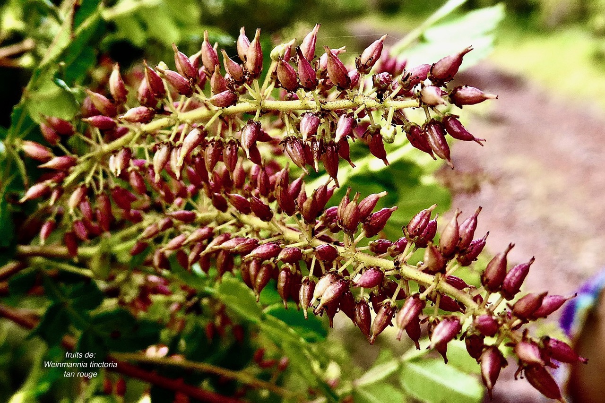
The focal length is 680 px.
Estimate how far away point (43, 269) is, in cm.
11.3
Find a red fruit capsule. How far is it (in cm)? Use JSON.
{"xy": [491, 366], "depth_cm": 6.6}
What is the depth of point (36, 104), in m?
0.098
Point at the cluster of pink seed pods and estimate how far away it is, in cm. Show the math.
Position in the image: (267, 211)
Opposite edges: (47, 118), (563, 300)
Size in the image = √((563 - 47)² + (300 - 118)²) = 547 px
Physical size ≈ 6.3 cm
Distance = focal length · physical size / size in the image = 680 · 6.3 / 547 = 7.8 cm
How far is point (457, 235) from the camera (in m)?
0.070
